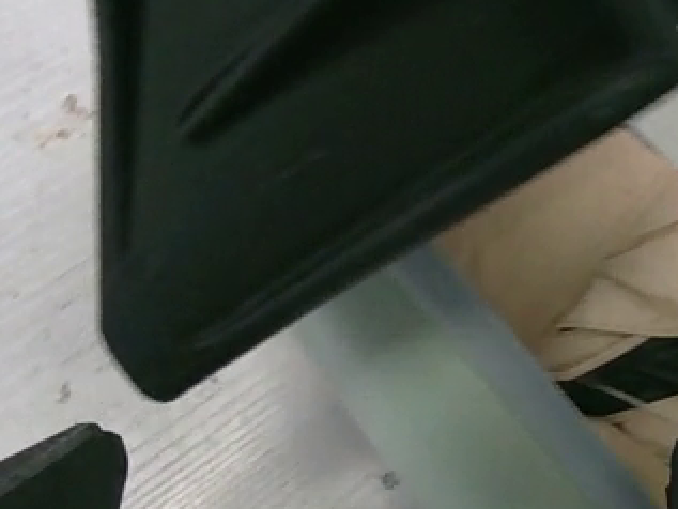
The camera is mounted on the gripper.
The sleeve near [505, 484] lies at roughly 14.9 centimeters from the camera.
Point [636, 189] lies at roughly 20.4 centimeters from the camera.
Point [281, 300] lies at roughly 10.2 centimeters from the camera.
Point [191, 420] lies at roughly 24.1 centimeters from the camera.
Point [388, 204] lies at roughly 9.3 centimeters from the camera.
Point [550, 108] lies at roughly 8.0 centimeters from the camera.
